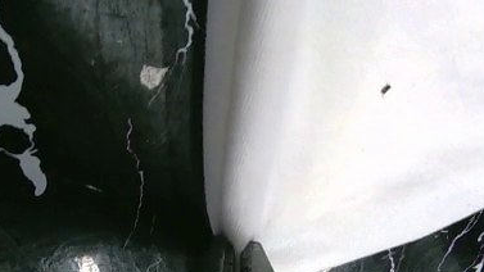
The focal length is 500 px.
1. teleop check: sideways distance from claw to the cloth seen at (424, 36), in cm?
5.7 centimeters right
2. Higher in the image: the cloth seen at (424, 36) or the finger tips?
the cloth seen at (424, 36)
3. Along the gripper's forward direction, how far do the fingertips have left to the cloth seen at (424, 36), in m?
roughly 0.054 meters
